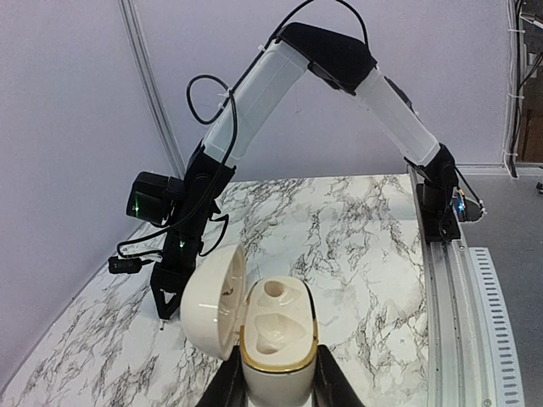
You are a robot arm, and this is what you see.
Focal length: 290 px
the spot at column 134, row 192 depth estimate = 14.8 in.
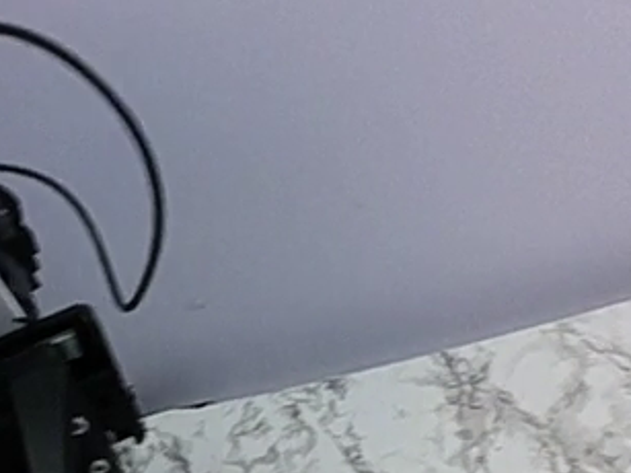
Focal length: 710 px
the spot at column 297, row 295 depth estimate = 30.2 in.
